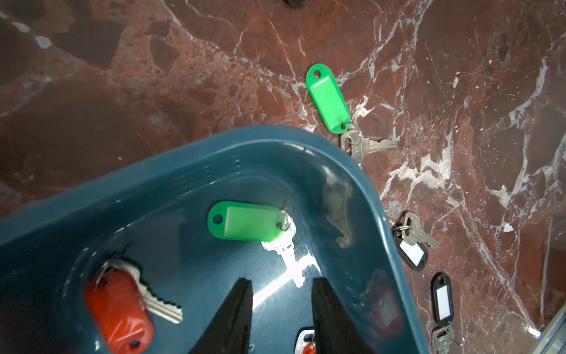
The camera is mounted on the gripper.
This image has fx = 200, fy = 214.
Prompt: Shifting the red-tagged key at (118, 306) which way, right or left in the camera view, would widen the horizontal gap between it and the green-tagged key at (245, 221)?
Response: Left

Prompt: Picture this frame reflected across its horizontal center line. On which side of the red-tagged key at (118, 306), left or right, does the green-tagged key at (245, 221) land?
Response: Right

